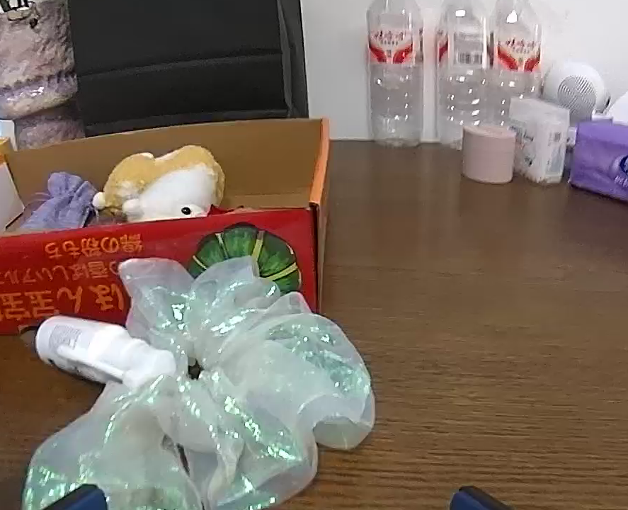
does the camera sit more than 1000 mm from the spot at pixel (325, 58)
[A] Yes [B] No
[B]
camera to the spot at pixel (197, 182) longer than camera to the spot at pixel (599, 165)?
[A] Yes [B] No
[B]
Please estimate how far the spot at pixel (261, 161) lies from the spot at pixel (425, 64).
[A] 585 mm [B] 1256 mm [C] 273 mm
[C]
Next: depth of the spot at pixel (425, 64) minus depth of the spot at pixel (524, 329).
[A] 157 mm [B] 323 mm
[B]
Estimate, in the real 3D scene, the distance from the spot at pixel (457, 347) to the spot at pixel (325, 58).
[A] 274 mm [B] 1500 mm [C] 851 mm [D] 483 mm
[D]
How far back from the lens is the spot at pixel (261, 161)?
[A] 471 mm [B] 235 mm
[A]
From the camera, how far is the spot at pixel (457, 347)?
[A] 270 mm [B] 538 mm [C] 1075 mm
[A]
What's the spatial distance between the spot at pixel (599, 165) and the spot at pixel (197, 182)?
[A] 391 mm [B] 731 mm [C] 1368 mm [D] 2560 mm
[A]
